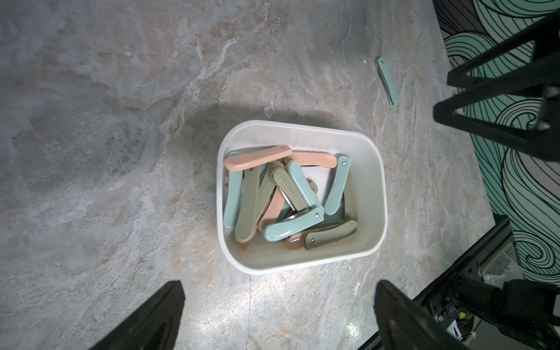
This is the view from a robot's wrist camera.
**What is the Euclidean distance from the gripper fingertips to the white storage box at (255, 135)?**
roughly 19.4 centimetres

